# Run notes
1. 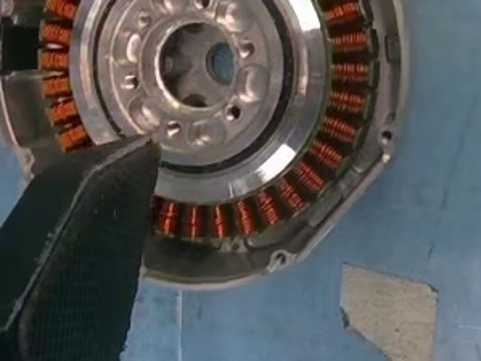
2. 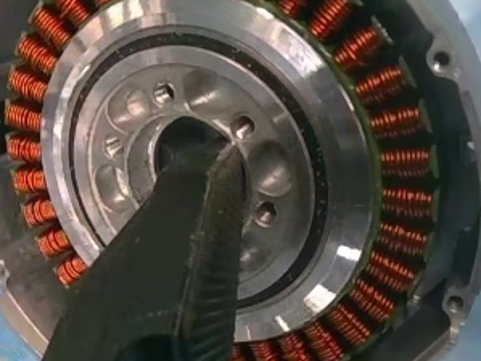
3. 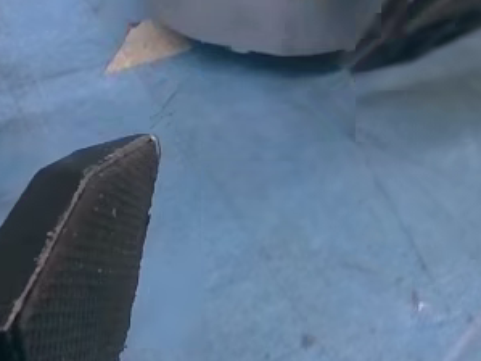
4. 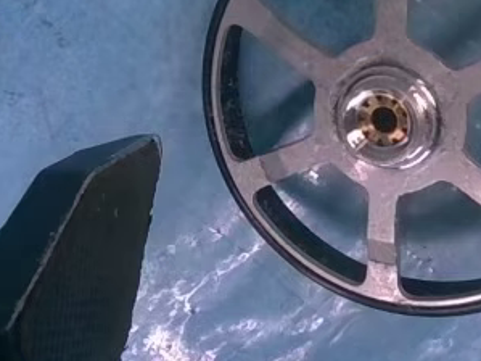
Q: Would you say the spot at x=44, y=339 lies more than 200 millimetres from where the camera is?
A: no
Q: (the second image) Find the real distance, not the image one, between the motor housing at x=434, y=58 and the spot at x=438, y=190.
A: approx. 21 millimetres
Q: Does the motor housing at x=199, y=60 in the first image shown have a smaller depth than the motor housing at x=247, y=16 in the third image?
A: yes
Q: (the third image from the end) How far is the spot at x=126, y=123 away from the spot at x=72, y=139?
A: approx. 11 millimetres
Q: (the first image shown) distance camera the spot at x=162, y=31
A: approx. 137 millimetres
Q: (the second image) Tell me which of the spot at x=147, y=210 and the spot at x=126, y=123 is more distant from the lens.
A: the spot at x=126, y=123
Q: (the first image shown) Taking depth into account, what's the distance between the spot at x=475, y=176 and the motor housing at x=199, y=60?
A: approx. 70 millimetres
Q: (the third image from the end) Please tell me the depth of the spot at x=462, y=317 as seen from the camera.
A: approx. 99 millimetres
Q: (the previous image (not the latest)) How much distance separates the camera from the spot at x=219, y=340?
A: approx. 130 millimetres
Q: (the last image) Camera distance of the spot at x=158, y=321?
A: approx. 177 millimetres
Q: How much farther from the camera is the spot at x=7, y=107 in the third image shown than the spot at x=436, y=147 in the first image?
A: 36 millimetres
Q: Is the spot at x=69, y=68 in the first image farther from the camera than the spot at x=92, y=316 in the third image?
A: yes
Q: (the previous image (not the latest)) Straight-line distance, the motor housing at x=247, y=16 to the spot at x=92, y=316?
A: approx. 124 millimetres
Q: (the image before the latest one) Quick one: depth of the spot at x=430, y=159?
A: approx. 162 millimetres
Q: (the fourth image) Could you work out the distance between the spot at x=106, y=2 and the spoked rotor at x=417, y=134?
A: approx. 80 millimetres
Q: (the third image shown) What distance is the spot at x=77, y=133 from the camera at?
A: approx. 175 millimetres
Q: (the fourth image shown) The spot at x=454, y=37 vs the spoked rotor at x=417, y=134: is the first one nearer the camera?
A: no
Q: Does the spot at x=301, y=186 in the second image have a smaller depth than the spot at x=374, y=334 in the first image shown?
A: yes
